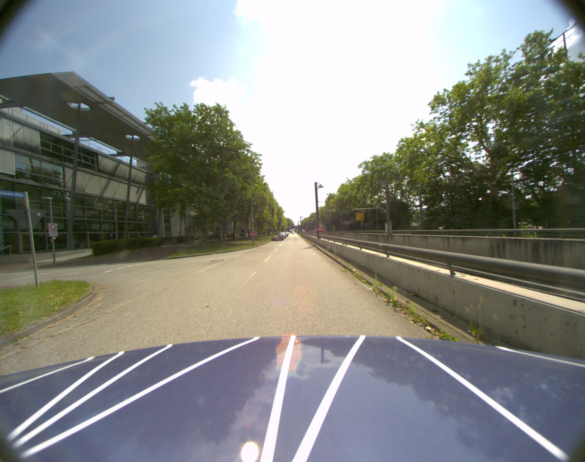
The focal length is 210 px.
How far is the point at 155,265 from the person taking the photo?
42.1 feet

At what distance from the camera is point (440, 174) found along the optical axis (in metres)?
29.4

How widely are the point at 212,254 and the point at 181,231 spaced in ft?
116

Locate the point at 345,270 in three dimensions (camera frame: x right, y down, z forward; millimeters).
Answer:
(2056, 1473, 8086)

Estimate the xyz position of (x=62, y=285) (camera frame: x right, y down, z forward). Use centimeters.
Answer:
(-894, 203, 794)

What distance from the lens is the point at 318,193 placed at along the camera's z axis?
74.4ft

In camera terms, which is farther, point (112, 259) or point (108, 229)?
point (108, 229)

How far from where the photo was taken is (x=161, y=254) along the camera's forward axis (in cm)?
2032

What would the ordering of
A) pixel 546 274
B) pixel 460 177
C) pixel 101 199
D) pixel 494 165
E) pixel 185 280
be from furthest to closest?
pixel 101 199, pixel 460 177, pixel 494 165, pixel 546 274, pixel 185 280

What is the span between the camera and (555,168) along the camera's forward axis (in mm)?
15550

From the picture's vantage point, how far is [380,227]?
51.4 m

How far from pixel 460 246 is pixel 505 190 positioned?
661 inches

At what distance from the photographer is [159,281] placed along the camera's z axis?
8.03 meters

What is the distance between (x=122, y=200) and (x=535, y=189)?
2240 inches

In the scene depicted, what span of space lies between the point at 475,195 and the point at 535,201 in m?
6.04

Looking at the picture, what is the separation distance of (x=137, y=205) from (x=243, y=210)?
3182 cm

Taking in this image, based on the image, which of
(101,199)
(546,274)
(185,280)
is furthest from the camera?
(101,199)

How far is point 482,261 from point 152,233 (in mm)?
56974

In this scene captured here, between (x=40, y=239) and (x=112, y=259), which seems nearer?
(x=112, y=259)

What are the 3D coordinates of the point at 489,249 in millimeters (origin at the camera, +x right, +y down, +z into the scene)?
(10363, 857, 10856)

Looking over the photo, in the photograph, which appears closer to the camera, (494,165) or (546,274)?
(546,274)

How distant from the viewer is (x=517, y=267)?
953cm

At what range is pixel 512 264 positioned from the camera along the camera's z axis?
9.77 meters
